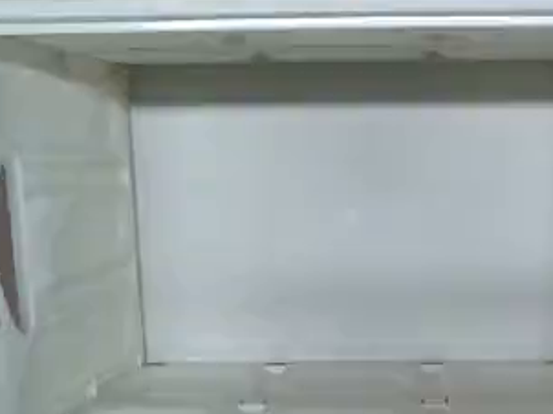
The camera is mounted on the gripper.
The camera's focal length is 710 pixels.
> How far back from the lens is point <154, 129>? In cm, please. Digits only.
61.2
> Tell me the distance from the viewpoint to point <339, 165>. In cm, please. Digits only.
58.7
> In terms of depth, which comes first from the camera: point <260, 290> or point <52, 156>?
point <52, 156>
